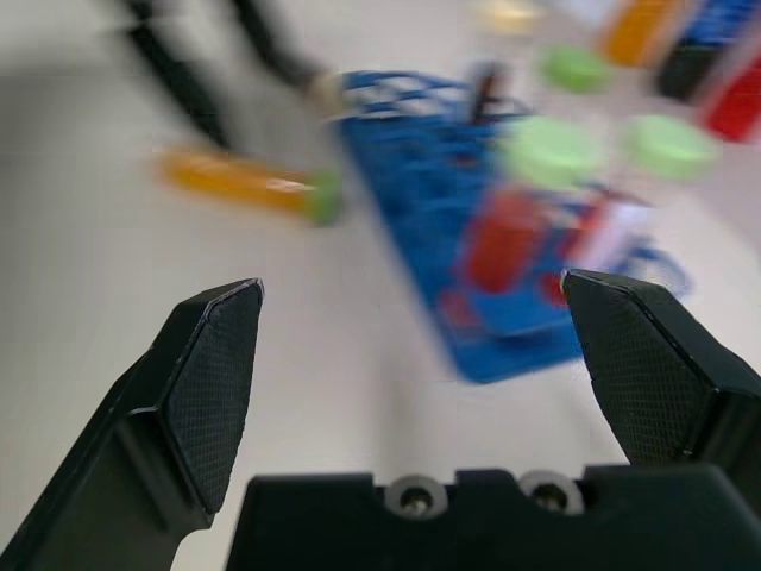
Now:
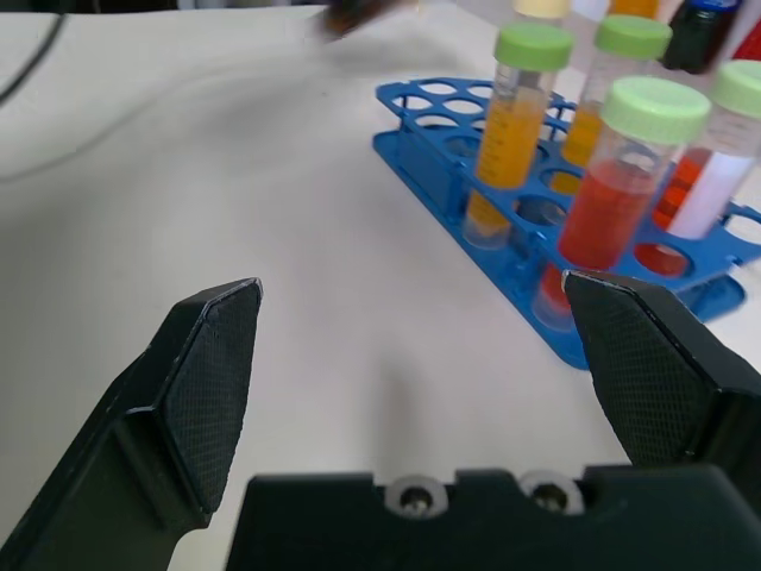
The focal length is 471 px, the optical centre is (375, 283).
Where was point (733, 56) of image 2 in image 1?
[713, 94]
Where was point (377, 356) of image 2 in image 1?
[278, 340]
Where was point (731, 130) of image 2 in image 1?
[636, 180]
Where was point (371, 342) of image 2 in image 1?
[276, 326]
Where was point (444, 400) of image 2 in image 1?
[329, 391]
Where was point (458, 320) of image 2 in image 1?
[366, 317]
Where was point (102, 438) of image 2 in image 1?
on the gripper
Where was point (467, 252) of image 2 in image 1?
[395, 252]
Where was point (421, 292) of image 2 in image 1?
[339, 284]
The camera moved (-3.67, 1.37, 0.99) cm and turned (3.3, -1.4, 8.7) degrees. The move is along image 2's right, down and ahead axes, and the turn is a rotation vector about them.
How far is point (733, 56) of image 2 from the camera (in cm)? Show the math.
In image 1: (713, 94)
Lens distortion: small
Corrected for the turn = (713, 94) rotated by (-3.3, 1.4, -8.7) degrees = (692, 73)
Disparity in x = 692 - 733 = -41 px
Pixels from centre = 692 - 375 = 317 px
Depth = (focal length · move right - pixels from centre · move ahead) / disparity = (471 · (-3.67) - 317 · 0.99) / (-41) = (-1728.57 - 313.83) / (-41) = -2042.4 / (-41) = 49.8 cm
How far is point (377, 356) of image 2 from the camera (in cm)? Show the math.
In image 1: (278, 340)
Lens distortion: small
Corrected for the turn = (278, 340) rotated by (-3.3, 1.4, -8.7) degrees = (301, 381)
Disparity in x = 301 - 377 = -76 px
Pixels from centre = 301 - 375 = -74 px
Depth = (focal length · move right - pixels from centre · move ahead) / disparity = (471 · (-3.67) - (-74) · 0.99) / (-76) = (-1728.57 - (-73.26)) / (-76) = -1655.31 / (-76) = 21.8 cm
